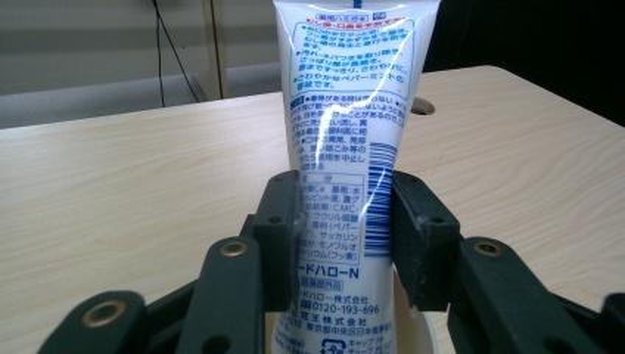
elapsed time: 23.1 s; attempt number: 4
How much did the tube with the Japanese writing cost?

Can't tell from the photo

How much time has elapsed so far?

The elapsed time is 23.1 s.

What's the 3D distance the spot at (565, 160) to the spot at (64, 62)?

136.1 cm

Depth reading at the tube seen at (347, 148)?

8.5 cm

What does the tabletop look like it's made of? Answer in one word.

Wood

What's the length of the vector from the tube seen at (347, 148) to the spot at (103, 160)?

28.1 cm

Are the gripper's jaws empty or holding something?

Holding something

